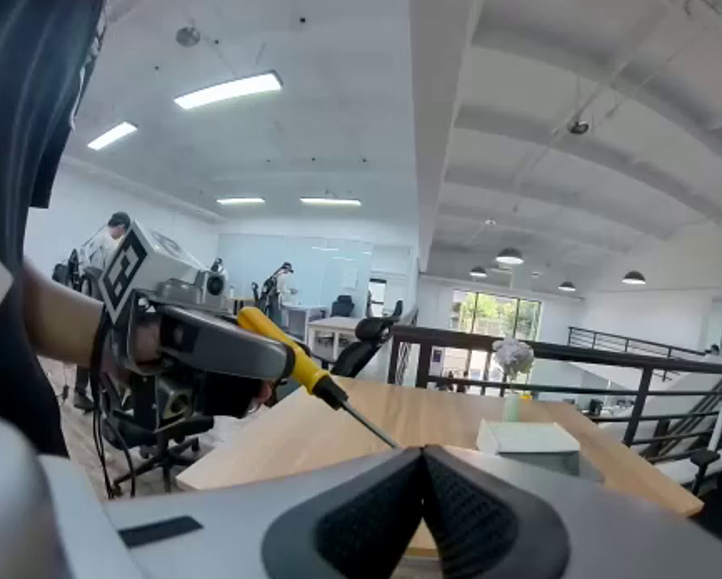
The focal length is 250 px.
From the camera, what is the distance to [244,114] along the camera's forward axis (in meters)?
3.630

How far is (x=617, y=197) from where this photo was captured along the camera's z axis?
3.141 metres

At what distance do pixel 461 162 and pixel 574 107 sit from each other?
212.6 cm

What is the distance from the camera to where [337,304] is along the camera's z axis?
5754 mm

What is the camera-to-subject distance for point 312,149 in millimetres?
4536

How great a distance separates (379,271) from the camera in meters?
5.923

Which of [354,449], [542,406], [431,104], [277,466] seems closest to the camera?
[277,466]

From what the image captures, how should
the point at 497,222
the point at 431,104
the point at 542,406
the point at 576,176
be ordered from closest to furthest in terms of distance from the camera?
the point at 542,406
the point at 431,104
the point at 576,176
the point at 497,222

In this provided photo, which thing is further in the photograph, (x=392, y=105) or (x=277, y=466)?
(x=392, y=105)

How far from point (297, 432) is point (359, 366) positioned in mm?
719

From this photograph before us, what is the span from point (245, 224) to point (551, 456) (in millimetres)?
7006

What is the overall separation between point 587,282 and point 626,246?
1509mm

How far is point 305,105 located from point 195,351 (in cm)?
428.7

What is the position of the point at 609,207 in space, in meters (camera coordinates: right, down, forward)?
(4.919, -1.885, 3.542)

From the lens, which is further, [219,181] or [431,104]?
[219,181]

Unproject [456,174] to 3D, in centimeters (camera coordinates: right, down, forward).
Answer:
(170.5, -222.9, 437.9)

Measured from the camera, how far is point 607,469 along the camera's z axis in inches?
14.65

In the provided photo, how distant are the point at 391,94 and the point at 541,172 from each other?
2849mm

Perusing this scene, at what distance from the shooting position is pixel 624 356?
0.892m

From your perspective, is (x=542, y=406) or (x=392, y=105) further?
(x=392, y=105)

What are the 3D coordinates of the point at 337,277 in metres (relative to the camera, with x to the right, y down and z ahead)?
(-0.537, -0.268, 5.875)

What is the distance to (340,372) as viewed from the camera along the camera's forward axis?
49.66 inches

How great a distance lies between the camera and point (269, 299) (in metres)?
5.705
